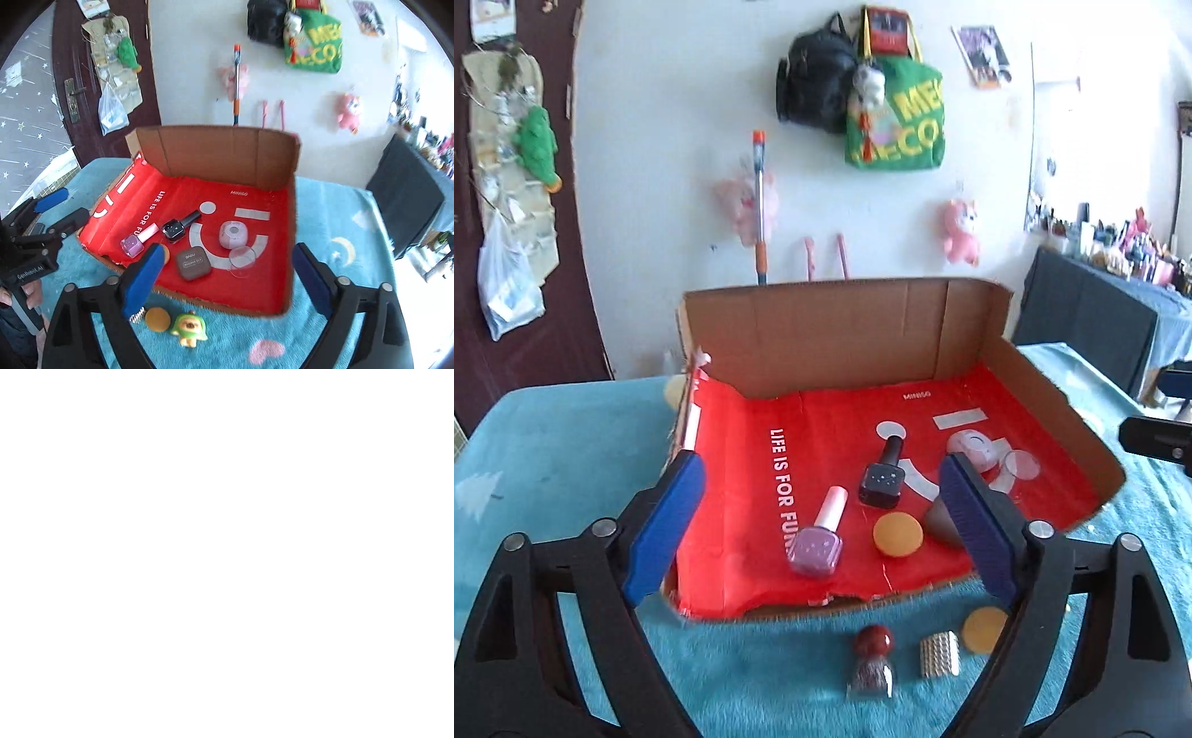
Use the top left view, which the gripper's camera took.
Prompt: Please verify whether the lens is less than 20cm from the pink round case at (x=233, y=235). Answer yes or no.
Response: no

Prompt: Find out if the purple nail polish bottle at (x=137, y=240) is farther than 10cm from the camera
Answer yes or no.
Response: yes

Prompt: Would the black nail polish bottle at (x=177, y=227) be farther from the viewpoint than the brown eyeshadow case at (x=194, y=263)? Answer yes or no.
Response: yes

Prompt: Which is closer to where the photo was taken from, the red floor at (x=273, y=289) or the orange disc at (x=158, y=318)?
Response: orange disc

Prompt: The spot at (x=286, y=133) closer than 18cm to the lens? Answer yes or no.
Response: no

